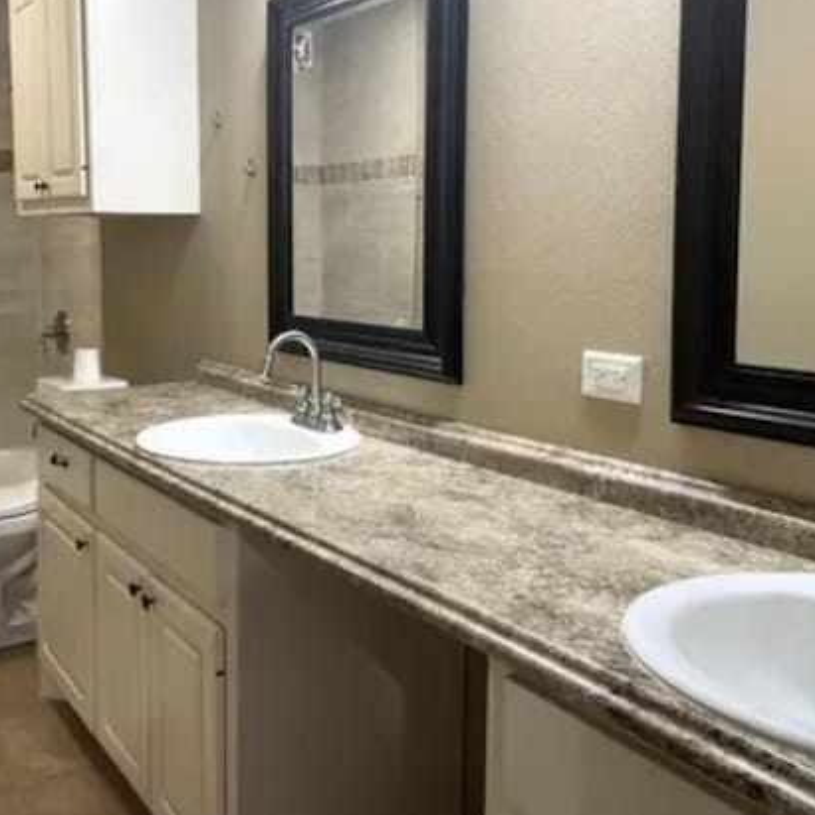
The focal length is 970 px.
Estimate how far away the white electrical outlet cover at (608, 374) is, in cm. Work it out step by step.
Edges: (580, 377), (644, 377)
True span ≈ 10.4 cm
Span in the image = 644 - 580 = 64 px
Distance from the camera = focal length · true span / span in the image = 970 · 10.4 / 64 = 157.6 cm
